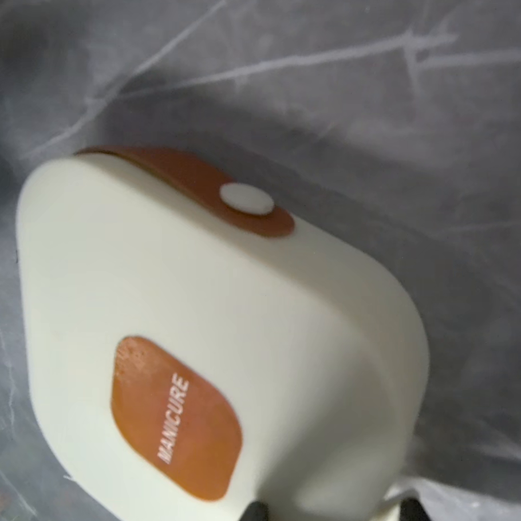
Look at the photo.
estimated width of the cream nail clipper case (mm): 102
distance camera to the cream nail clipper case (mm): 80
